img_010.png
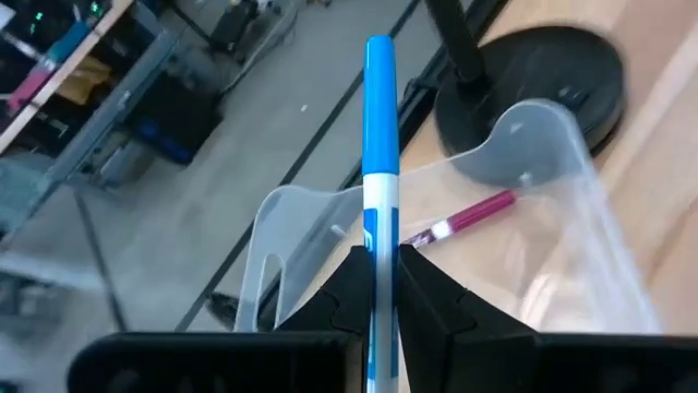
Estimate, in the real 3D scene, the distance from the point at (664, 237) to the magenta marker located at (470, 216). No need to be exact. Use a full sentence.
The segment joining the point at (664, 237) and the magenta marker located at (470, 216) has a length of 0.10 metres.
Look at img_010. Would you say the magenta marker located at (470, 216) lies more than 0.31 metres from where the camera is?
No
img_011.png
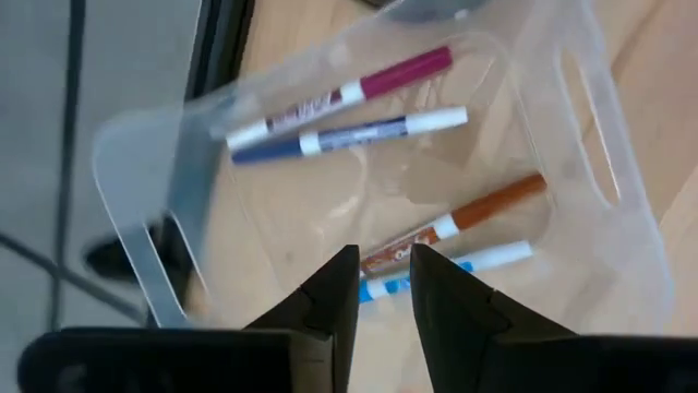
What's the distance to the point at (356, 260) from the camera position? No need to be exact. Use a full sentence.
The range from the camera to the point at (356, 260) is 0.09 metres.
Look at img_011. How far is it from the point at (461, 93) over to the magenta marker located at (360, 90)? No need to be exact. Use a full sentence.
The direct distance between the point at (461, 93) and the magenta marker located at (360, 90) works out to 0.05 metres.
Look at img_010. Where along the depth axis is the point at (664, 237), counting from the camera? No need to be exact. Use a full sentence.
Seen from the camera, the point at (664, 237) lies at a depth of 0.19 metres.
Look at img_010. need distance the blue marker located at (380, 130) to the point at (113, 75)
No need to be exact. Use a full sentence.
From the blue marker located at (380, 130) to the point at (113, 75) it is 2.89 metres.
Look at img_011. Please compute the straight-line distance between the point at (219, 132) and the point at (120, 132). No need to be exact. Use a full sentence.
Taking depth into account, the point at (219, 132) and the point at (120, 132) are 0.06 metres apart.
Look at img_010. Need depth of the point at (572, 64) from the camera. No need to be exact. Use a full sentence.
Measured from the camera, the point at (572, 64) is 0.24 metres away.
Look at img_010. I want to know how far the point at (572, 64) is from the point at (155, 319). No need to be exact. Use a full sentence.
The point at (572, 64) and the point at (155, 319) sit about 1.98 metres from each other.
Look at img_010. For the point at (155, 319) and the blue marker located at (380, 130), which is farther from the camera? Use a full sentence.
Checking the point at (155, 319) against the blue marker located at (380, 130), the farther from the camera turns out to be the point at (155, 319).
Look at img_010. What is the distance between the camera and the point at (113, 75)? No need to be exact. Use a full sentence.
The z-distance from the camera to the point at (113, 75) is 2.36 metres.
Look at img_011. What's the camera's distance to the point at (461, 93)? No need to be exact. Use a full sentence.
Seen from the camera, the point at (461, 93) lies at a depth of 0.18 metres.
